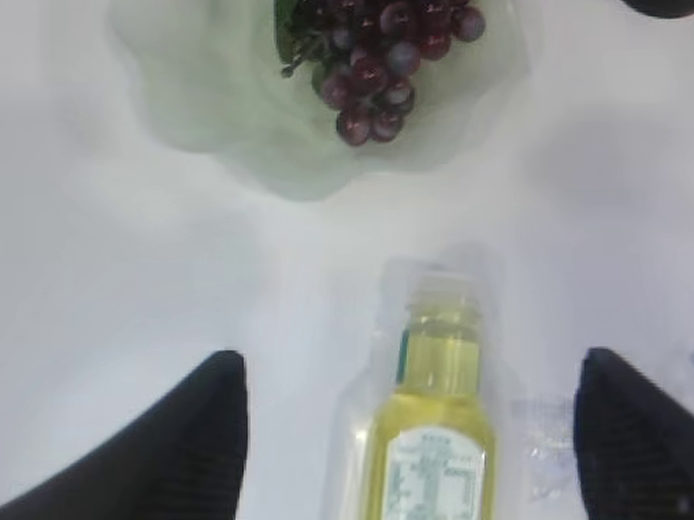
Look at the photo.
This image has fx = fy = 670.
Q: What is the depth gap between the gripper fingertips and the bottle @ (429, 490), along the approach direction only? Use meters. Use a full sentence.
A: The gripper's remaining advance to be level with the bottle @ (429, 490) is 0.134 m.
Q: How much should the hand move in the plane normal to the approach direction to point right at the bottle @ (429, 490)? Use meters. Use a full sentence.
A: The sideways and vertical offset from the gripper's axis to the bottle @ (429, 490) is 0.009 m right and 0.141 m down.
